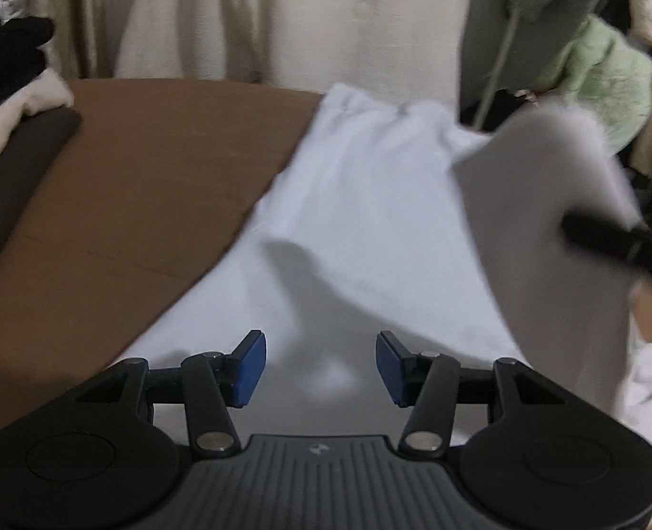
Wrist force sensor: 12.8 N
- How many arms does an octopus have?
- An octopus has eight arms.
- Give me the depth of the cloth at column 360, row 228. Use cm.
- approx. 36.8cm
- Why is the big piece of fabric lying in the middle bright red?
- It isn't red, the fabric in the middle is white.
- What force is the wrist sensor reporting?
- The wrist sensor is reporting 12.8 N.
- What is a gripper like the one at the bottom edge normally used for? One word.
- Grasping
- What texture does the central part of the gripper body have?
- It has a row of narrow parallel vertical ridges.
- Is the brown table at column 136, row 190 nearer the camera than point column 138, row 50 is?
- yes
